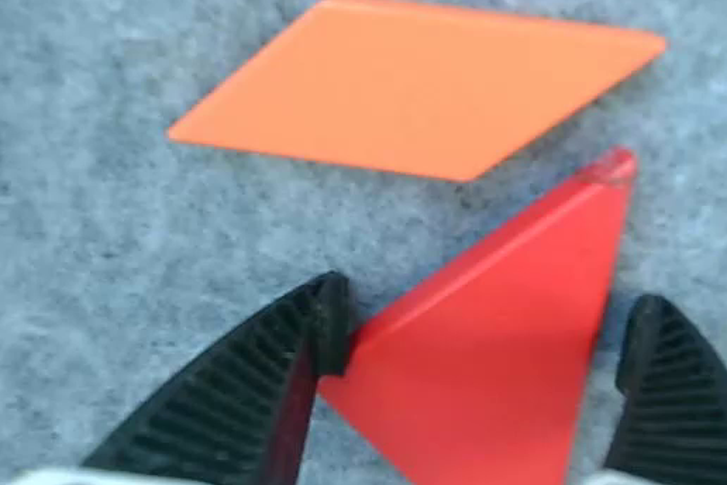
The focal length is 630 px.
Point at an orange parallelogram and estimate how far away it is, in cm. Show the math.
Position in the image: (414, 88)
Edges: (405, 173), (427, 4)
Size in pixels = sqrt((427 - 405)^2 + (173 - 4)^2) = 170 px
Actual size ≈ 2.5 cm
Depth = focal length * actual size / size in pixels = 630 * 2.5 / 170 = 9.3 cm
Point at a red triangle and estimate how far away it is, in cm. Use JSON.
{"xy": [499, 384], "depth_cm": 11.0}
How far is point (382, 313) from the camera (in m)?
0.113
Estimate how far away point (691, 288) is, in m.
0.111
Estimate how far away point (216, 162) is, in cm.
10.9
